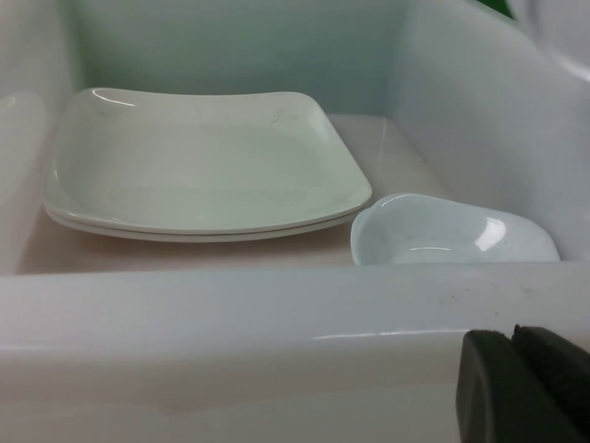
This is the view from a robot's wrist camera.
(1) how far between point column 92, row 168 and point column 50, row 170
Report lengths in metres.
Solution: Approximately 0.040 m.
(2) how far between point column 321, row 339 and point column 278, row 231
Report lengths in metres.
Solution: Approximately 0.223 m.
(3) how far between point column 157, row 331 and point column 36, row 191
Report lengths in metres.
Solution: Approximately 0.299 m.
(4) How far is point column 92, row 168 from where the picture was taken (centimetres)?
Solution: Close to 44.6 cm.
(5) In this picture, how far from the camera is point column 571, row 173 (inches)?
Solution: 13.8 in or so.
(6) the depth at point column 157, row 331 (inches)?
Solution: 6.5 in or so.
